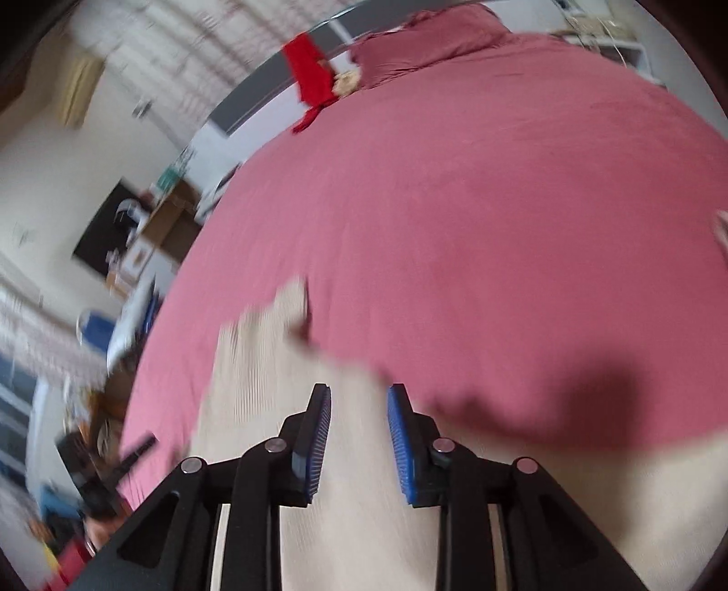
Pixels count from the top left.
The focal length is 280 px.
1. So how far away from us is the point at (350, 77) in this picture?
Around 2.8 ft.
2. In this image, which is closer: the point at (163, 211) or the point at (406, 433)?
The point at (406, 433).
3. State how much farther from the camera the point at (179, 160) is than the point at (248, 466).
Around 4.8 ft.
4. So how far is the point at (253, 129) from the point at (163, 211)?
Around 3.2 ft.
